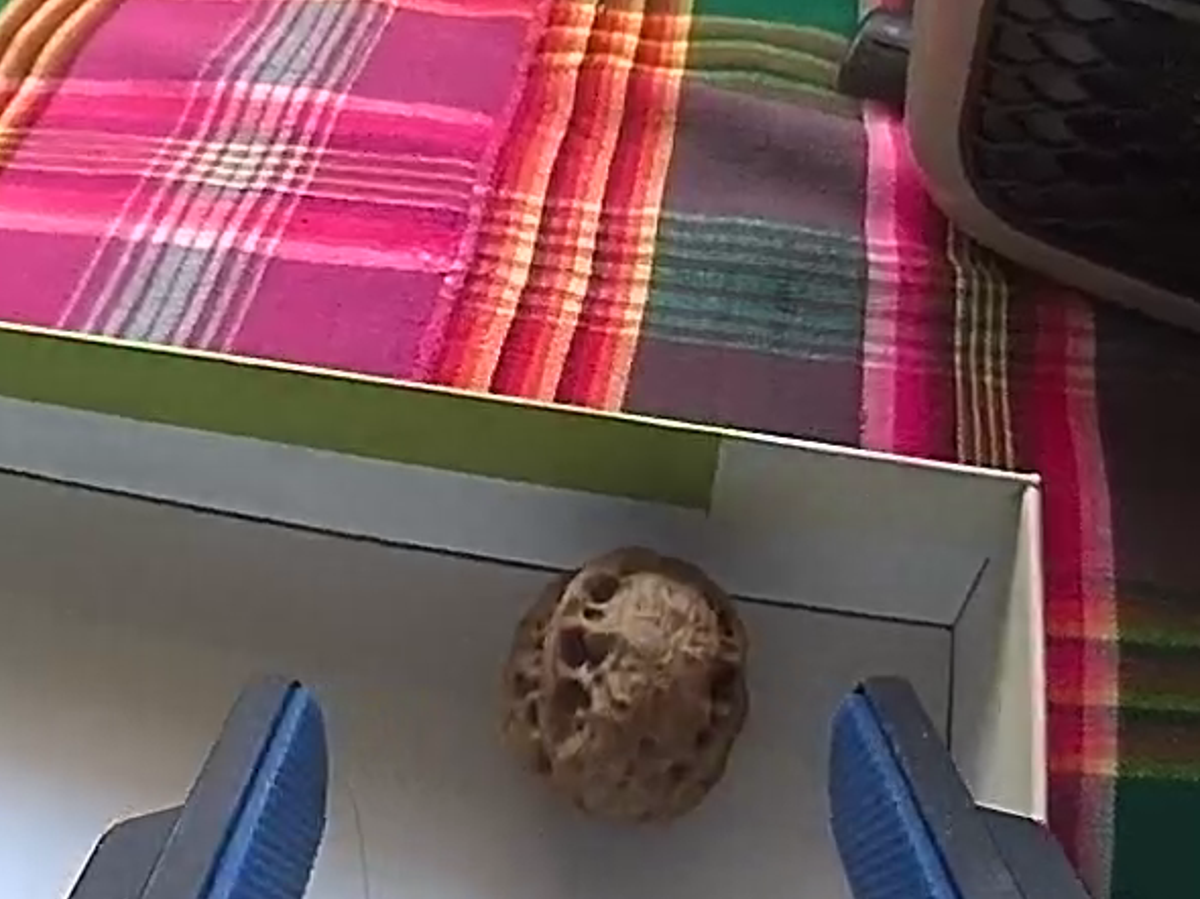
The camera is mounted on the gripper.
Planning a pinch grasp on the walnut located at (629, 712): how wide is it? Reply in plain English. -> Approximately 0.028 m.
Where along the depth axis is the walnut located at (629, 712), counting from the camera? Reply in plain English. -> 0.132 m from the camera.
